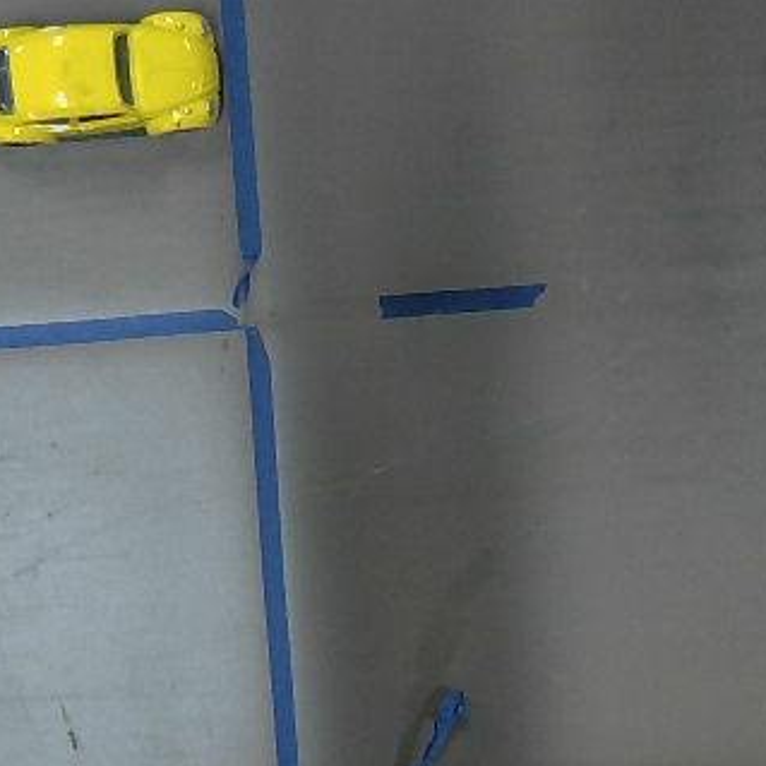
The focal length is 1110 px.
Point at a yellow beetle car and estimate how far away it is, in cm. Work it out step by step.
Pixel: (73, 80)
Opposite edges: (88, 26), (97, 133)
Apparent size = sqrt((97 - 88)**2 + (133 - 26)**2) = 107 px
True size ~ 4.3 cm
Distance from the camera = focal length * true size / apparent size = 1110 * 4.3 / 107 = 44.6 cm
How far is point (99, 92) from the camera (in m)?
0.451
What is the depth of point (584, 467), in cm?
51.6
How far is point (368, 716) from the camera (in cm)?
53.7
